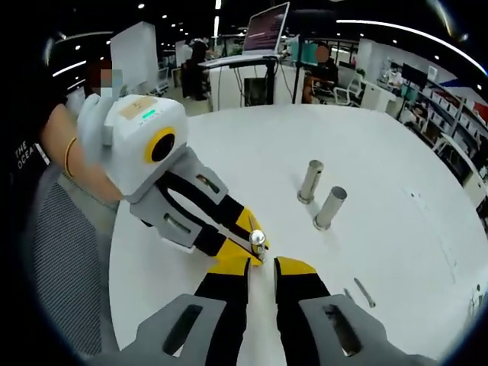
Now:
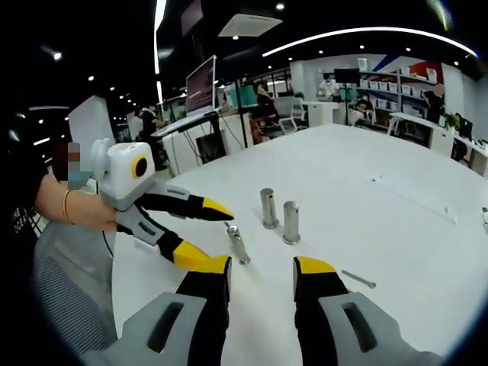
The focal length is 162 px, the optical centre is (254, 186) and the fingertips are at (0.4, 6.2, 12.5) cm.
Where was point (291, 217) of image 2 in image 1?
[333, 204]
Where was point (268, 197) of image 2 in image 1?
[315, 171]
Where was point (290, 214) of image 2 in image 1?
[334, 201]
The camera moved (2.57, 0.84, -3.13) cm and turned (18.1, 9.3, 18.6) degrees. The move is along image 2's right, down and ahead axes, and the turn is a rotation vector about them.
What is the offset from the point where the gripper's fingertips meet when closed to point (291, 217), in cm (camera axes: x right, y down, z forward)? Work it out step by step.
Match in image 1: (333, 204)
Lens distortion: too large to triangulate
Estimated depth ≈ 19.6 cm
Right of the camera = (x - centre x) × depth / focal length = (291 - 254) × 19.6 / 162 = 4.5 cm
Down from the camera = (y - centre y) × depth / focal length = (217 - 186) × 19.6 / 162 = 3.8 cm
From the fingertips = (right, down, depth) - fingertips = (4.5, 3.8, 19.6) - (0.4, 6.2, 12.5) = (4.1, -2.4, 7.1) cm
Is that point where the fingertips would close? no
